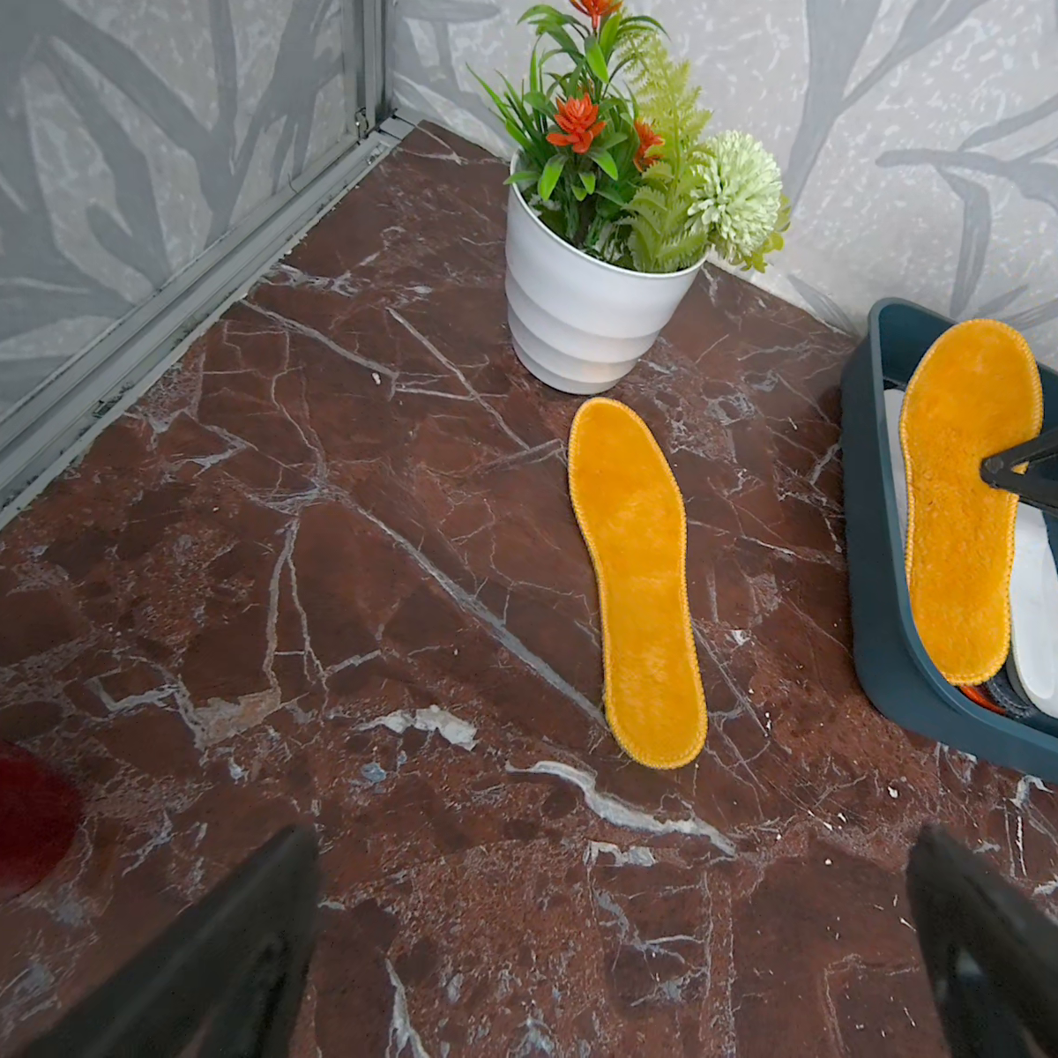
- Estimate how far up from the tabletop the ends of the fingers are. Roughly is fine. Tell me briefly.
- The tips are 8 inches up.
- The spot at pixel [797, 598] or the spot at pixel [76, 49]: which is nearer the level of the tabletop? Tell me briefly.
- The spot at pixel [797, 598] is lower.
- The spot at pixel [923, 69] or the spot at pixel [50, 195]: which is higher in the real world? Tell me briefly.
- It's the spot at pixel [923, 69].
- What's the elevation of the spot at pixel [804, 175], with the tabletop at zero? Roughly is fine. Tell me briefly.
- It's 3 inches up.
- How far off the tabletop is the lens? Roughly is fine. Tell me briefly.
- The camera is at 12 inches.
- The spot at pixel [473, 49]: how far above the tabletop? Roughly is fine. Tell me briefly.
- Its height is 2 inches.
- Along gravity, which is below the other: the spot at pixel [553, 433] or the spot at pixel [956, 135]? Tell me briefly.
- It's the spot at pixel [553, 433].
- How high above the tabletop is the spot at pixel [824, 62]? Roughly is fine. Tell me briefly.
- Its height is 6 inches.
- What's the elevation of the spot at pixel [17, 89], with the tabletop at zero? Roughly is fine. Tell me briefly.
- Its height is 3 inches.
